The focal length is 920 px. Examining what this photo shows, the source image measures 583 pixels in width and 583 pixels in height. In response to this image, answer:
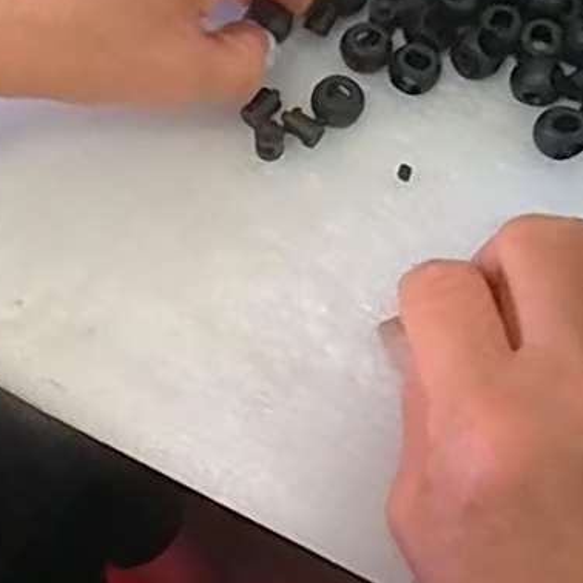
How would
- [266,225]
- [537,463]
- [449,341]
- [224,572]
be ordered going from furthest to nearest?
[224,572], [266,225], [449,341], [537,463]

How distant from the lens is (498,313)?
0.231 m

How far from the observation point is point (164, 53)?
247 mm

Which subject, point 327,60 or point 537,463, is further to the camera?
point 327,60

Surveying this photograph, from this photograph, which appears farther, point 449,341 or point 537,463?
point 449,341

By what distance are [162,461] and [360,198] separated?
4.15 inches

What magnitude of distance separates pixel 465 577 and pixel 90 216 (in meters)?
0.165

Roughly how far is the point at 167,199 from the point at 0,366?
7.6 centimetres

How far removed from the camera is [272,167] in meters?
0.308

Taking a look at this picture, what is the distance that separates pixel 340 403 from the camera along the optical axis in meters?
0.285

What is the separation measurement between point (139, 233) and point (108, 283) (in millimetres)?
19

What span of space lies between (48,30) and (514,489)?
161mm

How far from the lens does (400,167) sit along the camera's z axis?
307mm

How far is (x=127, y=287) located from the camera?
0.974 feet

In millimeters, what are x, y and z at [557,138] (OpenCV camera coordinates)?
(88, -51, 305)

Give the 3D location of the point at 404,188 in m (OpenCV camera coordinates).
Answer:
(0.038, -0.034, 0.307)

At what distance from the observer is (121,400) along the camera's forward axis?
11.16 inches

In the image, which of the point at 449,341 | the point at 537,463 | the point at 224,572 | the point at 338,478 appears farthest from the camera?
the point at 224,572

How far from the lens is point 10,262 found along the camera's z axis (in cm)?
29.9

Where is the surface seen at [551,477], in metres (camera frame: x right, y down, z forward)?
(0.056, 0.040, 0.206)

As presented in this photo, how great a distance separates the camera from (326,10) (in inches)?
12.67

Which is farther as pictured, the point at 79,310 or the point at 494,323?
the point at 79,310

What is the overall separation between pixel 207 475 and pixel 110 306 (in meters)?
0.062
